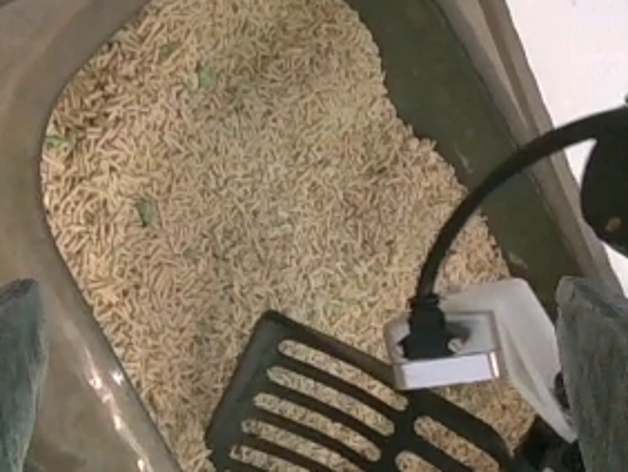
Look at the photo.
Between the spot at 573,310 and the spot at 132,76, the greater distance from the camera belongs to the spot at 132,76.
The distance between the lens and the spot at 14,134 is 7.6 inches.
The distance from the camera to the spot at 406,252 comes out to 16.0 inches.
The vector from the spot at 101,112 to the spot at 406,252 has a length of 6.5 inches.
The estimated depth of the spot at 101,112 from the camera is 11.9 inches.
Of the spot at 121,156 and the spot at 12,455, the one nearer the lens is the spot at 12,455.
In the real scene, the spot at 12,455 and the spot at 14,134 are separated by 3.3 inches, point to point.
